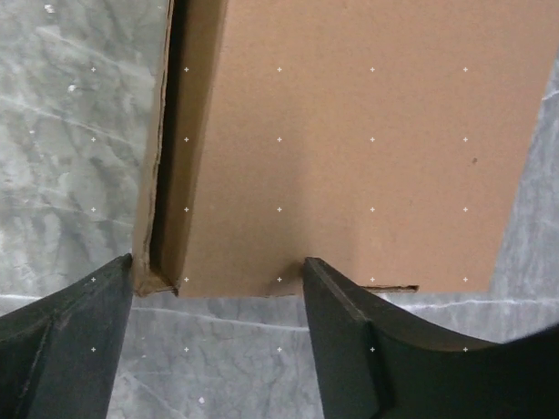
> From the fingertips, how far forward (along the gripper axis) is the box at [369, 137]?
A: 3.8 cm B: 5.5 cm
A
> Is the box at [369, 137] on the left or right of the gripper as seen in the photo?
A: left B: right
B
